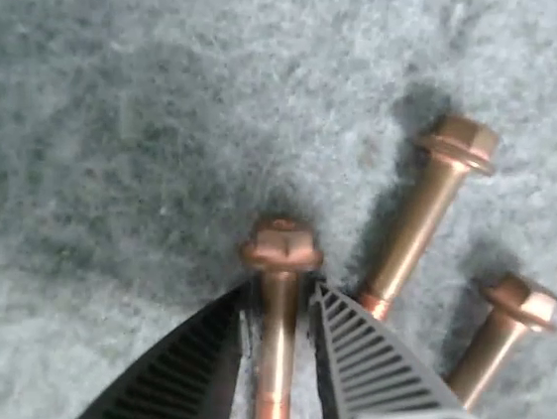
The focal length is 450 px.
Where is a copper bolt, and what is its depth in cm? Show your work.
Position in the image: (524, 308)
Endpoints: (455, 368), (543, 287)
Apparent span = sqrt((543 - 455)**2 + (368 - 287)**2) = 120 px
Physical span ~ 3.4 cm
Distance = focal length * physical span / apparent span = 450 * 3.4 / 120 = 12.8 cm
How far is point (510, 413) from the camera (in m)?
0.14
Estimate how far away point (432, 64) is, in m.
0.11
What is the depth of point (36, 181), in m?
0.11
